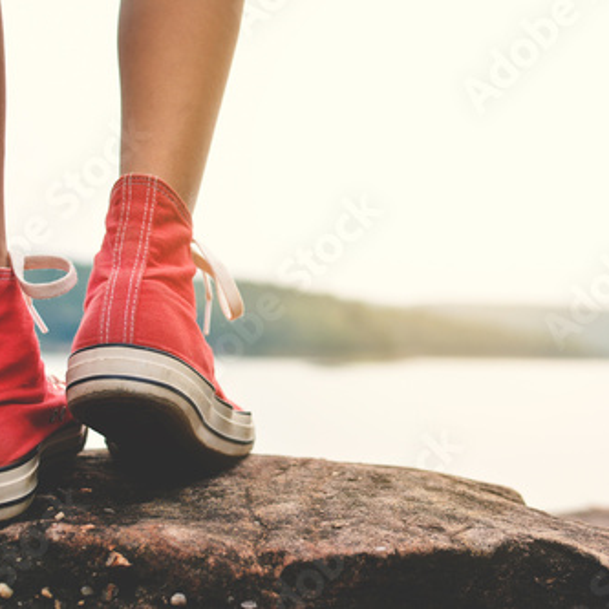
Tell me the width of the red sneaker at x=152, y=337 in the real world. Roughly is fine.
107 millimeters.
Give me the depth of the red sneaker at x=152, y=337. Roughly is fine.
491 millimeters.
